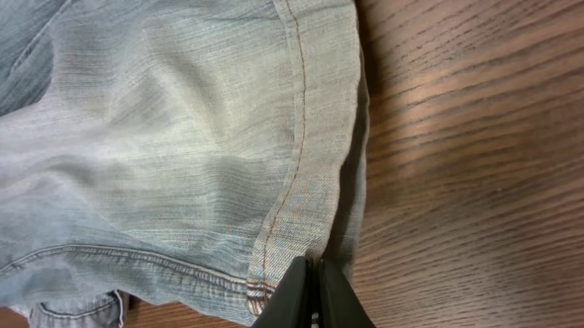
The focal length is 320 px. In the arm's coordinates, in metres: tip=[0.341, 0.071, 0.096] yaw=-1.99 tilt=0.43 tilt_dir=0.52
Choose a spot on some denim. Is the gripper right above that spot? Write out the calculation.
Denim: pixel (183, 92)
Going straight down, the gripper lands at: (376, 186)
Error right in the picture ≈ -0.133 m
Error up in the picture ≈ 0.056 m
Picture right, in the arm's axes = (cos(yaw), sin(yaw)) = (cos(-1.99), sin(-1.99)) = (-0.407, -0.913)
Picture up, in the arm's axes = (-sin(yaw), cos(yaw)) = (0.913, -0.407)
Move = error right × picture right + error up × picture up = -0.133 × (-0.407, -0.913) + 0.056 × (0.913, -0.407) = (0.105, 0.099) m
Goal = tip + move = (0.341, 0.071) + (0.105, 0.099) = (0.446, 0.170) m
Distance to move = √(0.105² + 0.099²) = 0.144 m
Lined up (within 0.02 m)? 0.144 ≥ 0.02, so no
